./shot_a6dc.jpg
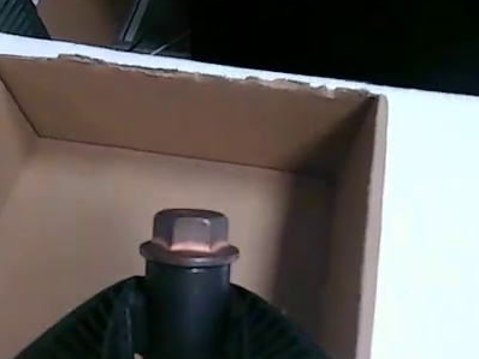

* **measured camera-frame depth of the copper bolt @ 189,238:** 12.1 cm
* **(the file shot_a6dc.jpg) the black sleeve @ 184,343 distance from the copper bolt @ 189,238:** 2.3 cm
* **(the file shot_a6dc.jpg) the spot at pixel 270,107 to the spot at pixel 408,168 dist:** 7.4 cm
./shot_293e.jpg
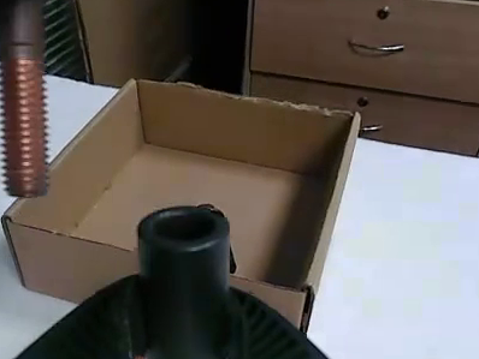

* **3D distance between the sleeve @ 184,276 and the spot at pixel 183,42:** 171.2 cm
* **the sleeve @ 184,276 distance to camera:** 11.6 cm
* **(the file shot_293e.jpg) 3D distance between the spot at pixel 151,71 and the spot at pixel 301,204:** 128.2 cm
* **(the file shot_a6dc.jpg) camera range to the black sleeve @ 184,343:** 11.7 cm
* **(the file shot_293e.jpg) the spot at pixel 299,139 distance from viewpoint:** 38.5 cm
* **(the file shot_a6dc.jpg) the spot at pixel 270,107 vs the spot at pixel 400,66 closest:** the spot at pixel 270,107
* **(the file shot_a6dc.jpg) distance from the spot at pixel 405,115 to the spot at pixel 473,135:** 3.2 cm
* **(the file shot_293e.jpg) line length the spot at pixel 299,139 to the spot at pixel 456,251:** 12.5 cm
